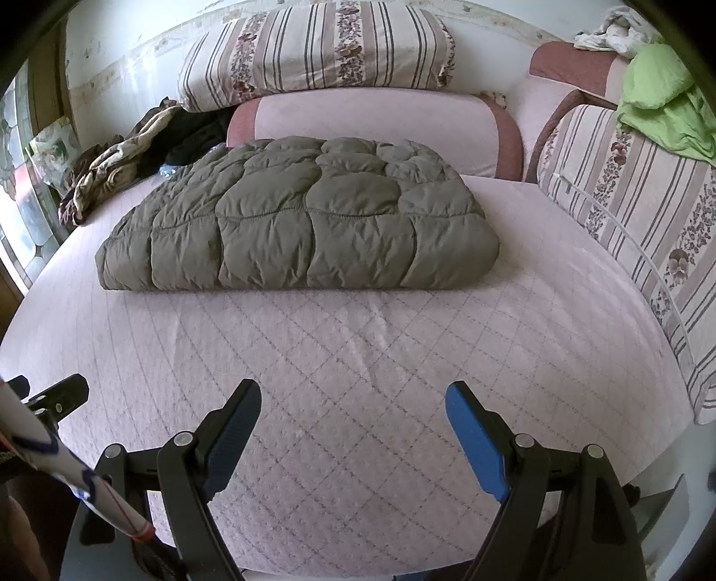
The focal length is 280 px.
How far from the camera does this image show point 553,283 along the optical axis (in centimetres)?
32.1

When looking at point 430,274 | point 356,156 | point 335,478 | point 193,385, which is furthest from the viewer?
point 356,156

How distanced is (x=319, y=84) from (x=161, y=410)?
0.770 meters

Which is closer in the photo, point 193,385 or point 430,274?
point 193,385

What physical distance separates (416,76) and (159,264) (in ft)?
2.398

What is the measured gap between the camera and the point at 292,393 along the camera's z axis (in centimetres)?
22.2

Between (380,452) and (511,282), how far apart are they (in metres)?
0.269

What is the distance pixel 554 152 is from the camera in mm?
508

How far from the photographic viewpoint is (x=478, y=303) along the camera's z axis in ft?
0.968

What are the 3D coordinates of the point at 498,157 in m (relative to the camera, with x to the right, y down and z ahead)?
(0.394, -0.416, 0.596)

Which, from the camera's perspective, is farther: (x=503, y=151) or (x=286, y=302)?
(x=503, y=151)

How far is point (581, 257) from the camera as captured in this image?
37.5 centimetres

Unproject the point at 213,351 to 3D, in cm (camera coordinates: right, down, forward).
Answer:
(-14.1, 4.2, 24.8)

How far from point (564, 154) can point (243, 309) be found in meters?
0.799

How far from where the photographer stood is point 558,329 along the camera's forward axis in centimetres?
26.5

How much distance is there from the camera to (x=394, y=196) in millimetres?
289

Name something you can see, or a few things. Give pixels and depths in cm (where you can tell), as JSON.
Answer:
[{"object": "bed", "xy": [358, 358], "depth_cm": 24.6}, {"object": "green cloth", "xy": [662, 98]}]

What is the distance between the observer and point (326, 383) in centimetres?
22.9
